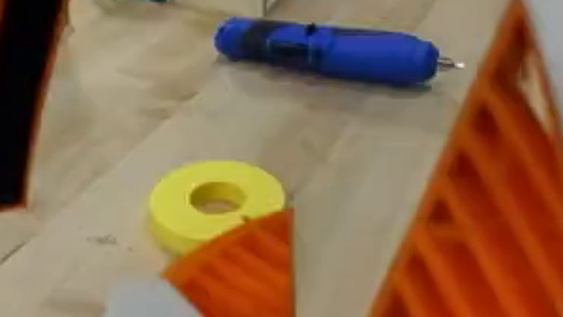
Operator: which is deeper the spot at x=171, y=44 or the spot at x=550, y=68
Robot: the spot at x=171, y=44
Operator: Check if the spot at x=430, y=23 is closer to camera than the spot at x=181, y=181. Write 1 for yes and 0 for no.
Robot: 0
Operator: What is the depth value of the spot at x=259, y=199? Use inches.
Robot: 17.9 inches
